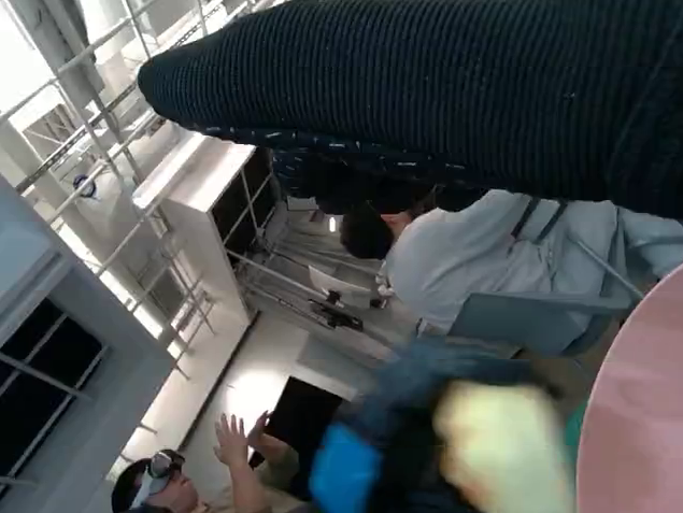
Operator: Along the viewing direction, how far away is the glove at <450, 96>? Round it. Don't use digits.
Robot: Seven centimetres.
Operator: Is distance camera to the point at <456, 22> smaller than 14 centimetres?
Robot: Yes.
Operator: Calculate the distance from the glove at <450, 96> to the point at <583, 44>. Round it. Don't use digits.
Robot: Two centimetres.
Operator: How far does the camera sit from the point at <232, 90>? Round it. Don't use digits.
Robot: Eight centimetres.
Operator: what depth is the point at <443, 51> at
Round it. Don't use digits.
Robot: Seven centimetres.
